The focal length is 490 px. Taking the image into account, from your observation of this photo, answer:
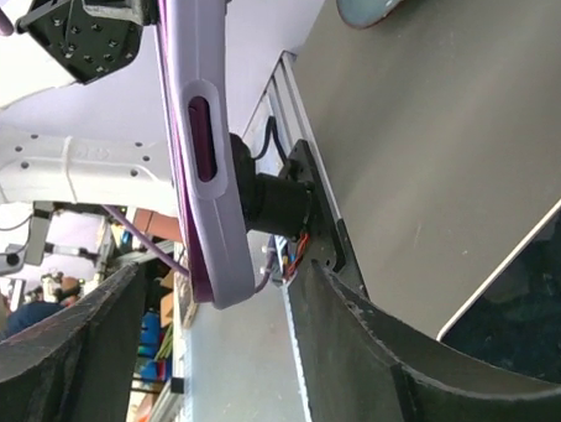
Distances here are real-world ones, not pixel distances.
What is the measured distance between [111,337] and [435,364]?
69 millimetres

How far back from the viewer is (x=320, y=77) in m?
0.604

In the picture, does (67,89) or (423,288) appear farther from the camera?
(67,89)

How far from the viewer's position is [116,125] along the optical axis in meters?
0.787

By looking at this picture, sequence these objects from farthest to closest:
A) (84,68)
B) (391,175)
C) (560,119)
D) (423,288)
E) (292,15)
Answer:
1. (292,15)
2. (391,175)
3. (423,288)
4. (84,68)
5. (560,119)

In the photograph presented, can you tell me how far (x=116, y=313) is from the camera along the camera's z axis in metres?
0.111

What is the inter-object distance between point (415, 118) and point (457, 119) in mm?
51

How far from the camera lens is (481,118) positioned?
340 millimetres

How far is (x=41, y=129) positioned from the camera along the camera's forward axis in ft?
2.519

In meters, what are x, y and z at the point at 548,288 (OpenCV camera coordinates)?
(0.135, 0.040, 0.257)

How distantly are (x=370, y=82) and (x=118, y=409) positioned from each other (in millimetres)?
433

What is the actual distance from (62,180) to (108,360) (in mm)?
377

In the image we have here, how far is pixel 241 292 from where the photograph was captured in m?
0.130

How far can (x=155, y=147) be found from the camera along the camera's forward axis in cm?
46.6

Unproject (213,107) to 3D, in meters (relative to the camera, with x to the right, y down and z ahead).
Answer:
(-0.015, -0.022, 0.104)

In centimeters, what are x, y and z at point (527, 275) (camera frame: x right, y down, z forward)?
(13.1, 3.4, 26.9)

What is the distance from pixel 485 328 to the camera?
287mm

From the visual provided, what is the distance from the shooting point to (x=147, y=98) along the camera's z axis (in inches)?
30.13

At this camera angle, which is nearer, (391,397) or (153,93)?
(391,397)

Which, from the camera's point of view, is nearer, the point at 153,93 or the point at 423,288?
the point at 423,288

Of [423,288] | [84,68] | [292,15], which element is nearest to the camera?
[84,68]

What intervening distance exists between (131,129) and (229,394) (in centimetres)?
44.9

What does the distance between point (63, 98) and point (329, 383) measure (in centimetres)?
74.8
